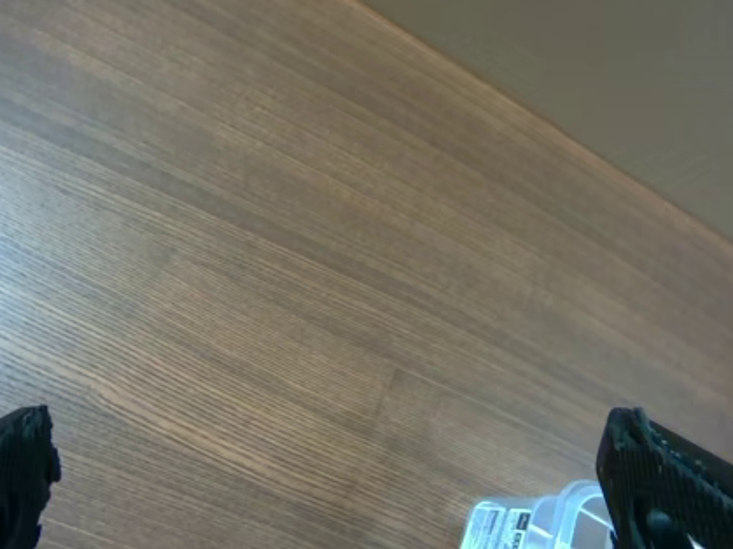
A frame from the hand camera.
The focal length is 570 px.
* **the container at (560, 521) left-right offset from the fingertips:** 114 mm right
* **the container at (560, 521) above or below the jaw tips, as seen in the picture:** below
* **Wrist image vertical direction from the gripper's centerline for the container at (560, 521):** down
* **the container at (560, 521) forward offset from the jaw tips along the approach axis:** 116 mm
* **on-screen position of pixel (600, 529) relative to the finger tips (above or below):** below
